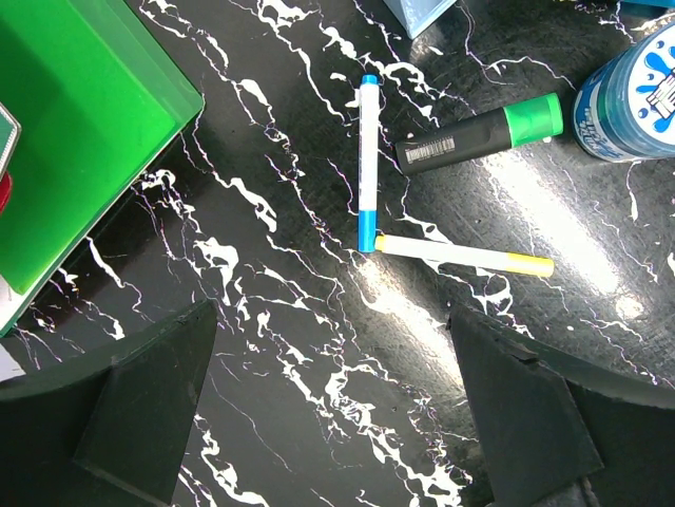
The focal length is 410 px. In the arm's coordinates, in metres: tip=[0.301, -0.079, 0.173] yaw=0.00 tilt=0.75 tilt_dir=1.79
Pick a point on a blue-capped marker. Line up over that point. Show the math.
Blue-capped marker: pixel (369, 92)
Where the gripper would land: (378, 254)
Gap right in the image ≈ -0.009 m
Gap up in the image ≈ 0.114 m
Image right, in the arm's axes = (cos(yaw), sin(yaw)) = (cos(0.00), sin(0.00)) = (1.000, 0.000)
Image up, in the arm's axes = (-sin(yaw), cos(yaw)) = (0.000, 1.000)
Move = gap right × image right + gap up × image up = -0.009 × (1.000, 0.000) + 0.114 × (0.000, 1.000) = (-0.009, 0.114) m
Target = tip + move = (0.301, -0.079) + (-0.009, 0.114) = (0.292, 0.035) m
Distance to move = √((-0.009)² + 0.114²) = 0.114 m
Lined up before moving (within 0.02 m)? 0.114 ≥ 0.02, so no
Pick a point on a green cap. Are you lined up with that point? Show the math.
Green cap: pixel (535, 118)
Where the gripper would land: (378, 254)
Gap right in the image ≈ 0.098 m
Gap up in the image ≈ 0.093 m
Image right, in the arm's axes = (cos(yaw), sin(yaw)) = (cos(0.00), sin(0.00)) = (1.000, 0.000)
Image up, in the arm's axes = (-sin(yaw), cos(yaw)) = (0.000, 1.000)
Move = gap right × image right + gap up × image up = 0.098 × (1.000, 0.000) + 0.093 × (0.000, 1.000) = (0.098, 0.093) m
Target = tip + move = (0.301, -0.079) + (0.098, 0.093) = (0.399, 0.014) m
Distance to move = √(0.098² + 0.093²) = 0.135 m
Lined up (within 0.02 m)? 0.135 ≥ 0.02, so no
